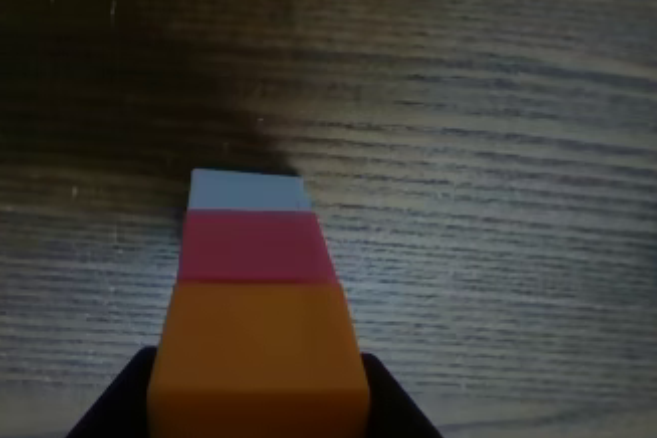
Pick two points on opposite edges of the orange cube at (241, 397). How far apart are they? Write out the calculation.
Physical size ≈ 2.6 cm
Edge pixels: (149, 397), (368, 397)
Size in pixels = 368 - 149 = 219 px
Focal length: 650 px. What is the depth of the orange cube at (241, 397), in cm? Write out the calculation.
Depth = focal length * physical size / size in pixels = 650 * 2.6 / 219 = 7.7 cm
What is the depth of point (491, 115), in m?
0.151
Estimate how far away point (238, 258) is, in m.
0.109
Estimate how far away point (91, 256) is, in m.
0.156
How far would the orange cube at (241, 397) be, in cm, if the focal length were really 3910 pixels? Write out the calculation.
Depth = focal length * physical size / size in pixels = 3910 * 2.6 / 219 = 46.4 cm
